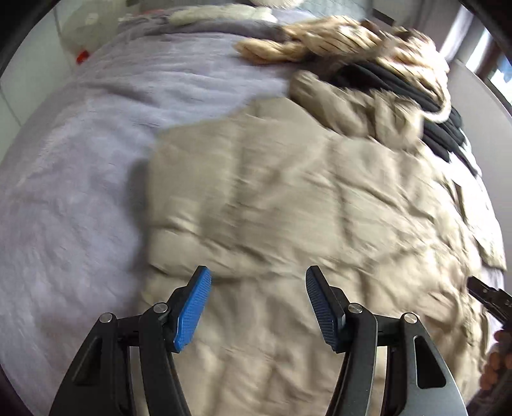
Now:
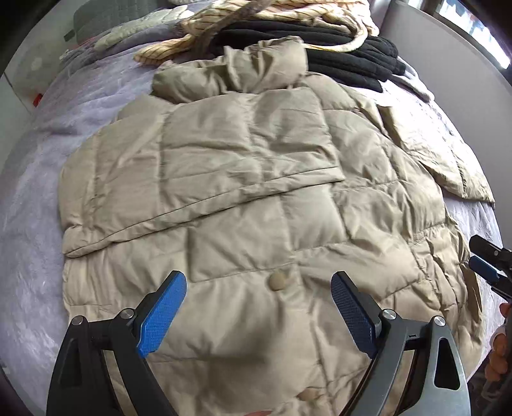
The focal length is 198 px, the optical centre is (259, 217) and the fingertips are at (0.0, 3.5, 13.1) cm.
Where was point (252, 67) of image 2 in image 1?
[391, 122]
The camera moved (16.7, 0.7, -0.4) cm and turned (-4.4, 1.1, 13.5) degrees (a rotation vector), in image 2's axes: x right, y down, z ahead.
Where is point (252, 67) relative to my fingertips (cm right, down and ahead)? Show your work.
Match in image 1: (391, 122)
Lens distortion: too large to triangulate
Depth by eye ≈ 21.8 cm
Right of the camera ≈ -1.0 cm
Down from the camera ≈ -21.0 cm
From the fingertips = (right, down, depth) - fingertips = (-1.0, -21.0, 21.8) - (0.0, 3.5, 13.1) = (-1.0, -24.5, 8.7) cm
Between the fingers? no
